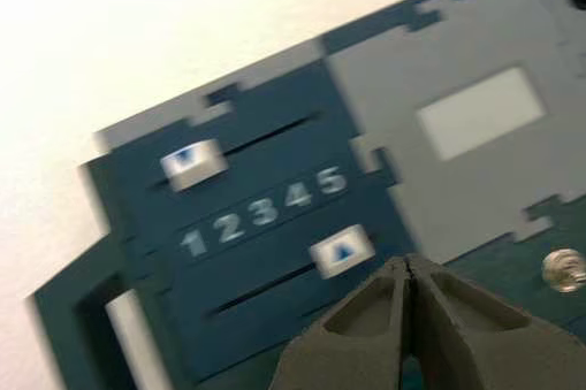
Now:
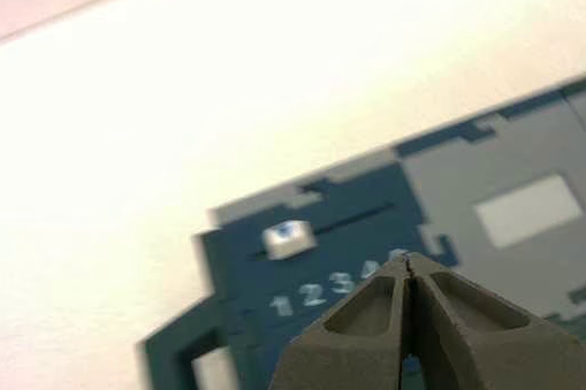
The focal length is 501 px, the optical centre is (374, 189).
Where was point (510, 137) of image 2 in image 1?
[460, 22]
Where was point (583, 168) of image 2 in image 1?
[546, 58]
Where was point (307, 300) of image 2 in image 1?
[225, 236]
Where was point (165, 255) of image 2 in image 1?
[72, 177]
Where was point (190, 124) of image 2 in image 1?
[81, 15]
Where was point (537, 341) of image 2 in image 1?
on the gripper
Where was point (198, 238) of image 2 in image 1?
[85, 168]
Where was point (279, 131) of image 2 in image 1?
[191, 20]
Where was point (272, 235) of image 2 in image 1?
[174, 160]
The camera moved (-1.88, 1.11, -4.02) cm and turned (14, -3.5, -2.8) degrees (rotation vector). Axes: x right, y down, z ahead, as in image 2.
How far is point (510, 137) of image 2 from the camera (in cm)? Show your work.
Same point in image 1: (460, 22)
Lens distortion: small
Without the rotation = (460, 22) rotated by (-14, 3.5, 2.8) degrees = (492, 154)
Parallax in x = 492 − 510 = -18 px
Pixels from centre = 492 − 374 = 118 px
Depth = (focal length × move right − pixels from centre × move ahead) ÷ parallax = (501 × (-1.88) − 118 × (-4.02)) ÷ (-18) = (-941.88 − (-474.36)) ÷ (-18) = -467.52 ÷ (-18) = 26.0 cm
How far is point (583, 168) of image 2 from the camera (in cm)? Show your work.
Same point in image 1: (546, 58)
Lens distortion: small
Without the rotation = (546, 58) rotated by (-14, 3.5, 2.8) degrees = (578, 191)
Parallax in y = 191 − 168 = 23 px
Pixels from centre = 191 − 189 = 2 px
Depth = (focal length × move down − pixels from centre × move ahead) ÷ parallax = (501 × 1.11 − 2 × (-4.02)) ÷ 23 = (556.11 − (-8.04)) ÷ 23 = 564.15 ÷ 23 = 24.5 cm
